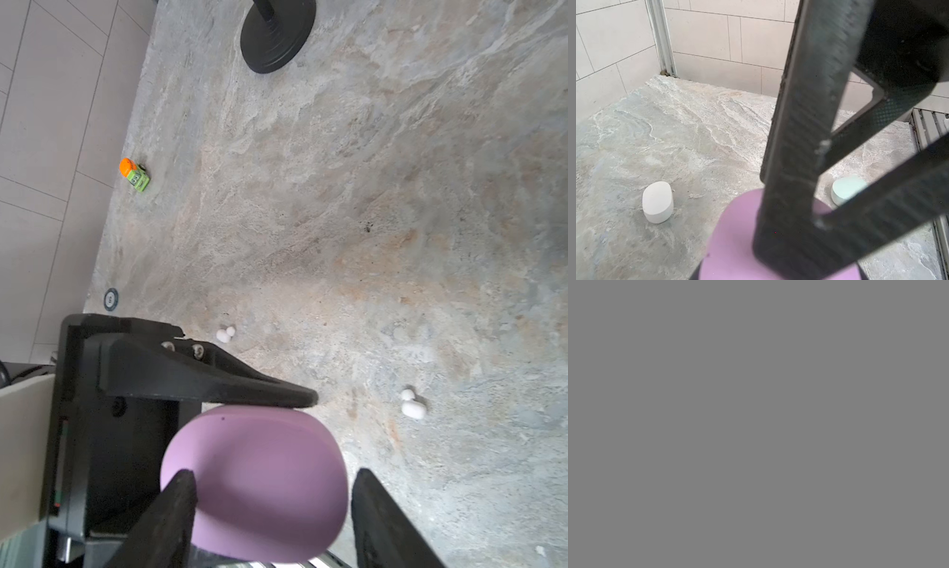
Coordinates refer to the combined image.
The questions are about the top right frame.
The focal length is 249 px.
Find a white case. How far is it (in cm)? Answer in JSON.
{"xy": [657, 202], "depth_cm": 36.6}
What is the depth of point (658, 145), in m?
0.505
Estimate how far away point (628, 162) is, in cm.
46.5
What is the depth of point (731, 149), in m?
0.500
